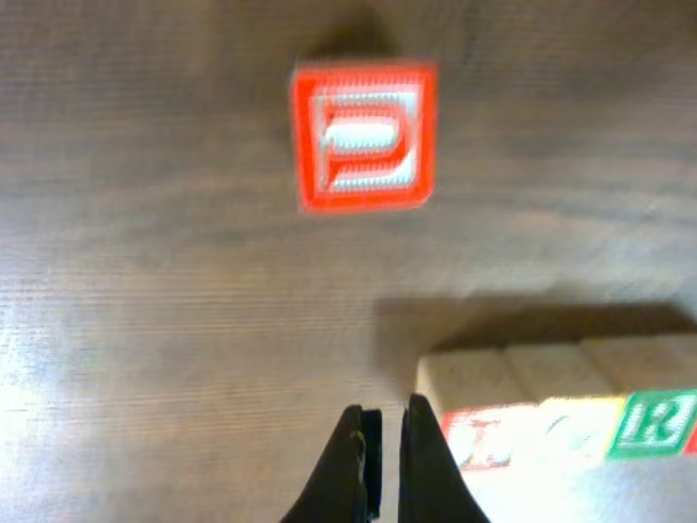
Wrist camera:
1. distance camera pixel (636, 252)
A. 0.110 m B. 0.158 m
B. 0.158 m
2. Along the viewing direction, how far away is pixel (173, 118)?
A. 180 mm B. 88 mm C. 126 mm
C. 126 mm
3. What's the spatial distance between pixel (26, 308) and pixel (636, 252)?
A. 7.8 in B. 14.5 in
A. 7.8 in
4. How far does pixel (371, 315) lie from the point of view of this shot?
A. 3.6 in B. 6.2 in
B. 6.2 in
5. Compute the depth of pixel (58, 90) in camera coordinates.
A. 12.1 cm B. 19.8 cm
A. 12.1 cm
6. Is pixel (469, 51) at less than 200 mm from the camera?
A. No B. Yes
B. Yes
